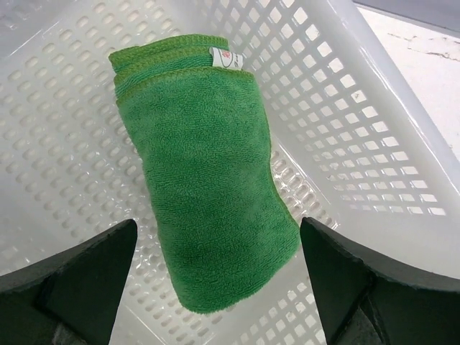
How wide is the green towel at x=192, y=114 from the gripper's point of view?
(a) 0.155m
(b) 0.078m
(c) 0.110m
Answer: b
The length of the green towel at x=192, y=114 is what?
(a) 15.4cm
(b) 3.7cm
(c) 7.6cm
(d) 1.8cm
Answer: a
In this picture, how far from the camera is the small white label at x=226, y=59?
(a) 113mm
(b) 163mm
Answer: b
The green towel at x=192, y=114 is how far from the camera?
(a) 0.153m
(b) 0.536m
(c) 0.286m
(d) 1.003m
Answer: a
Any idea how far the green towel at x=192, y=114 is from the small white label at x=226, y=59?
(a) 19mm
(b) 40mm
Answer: b
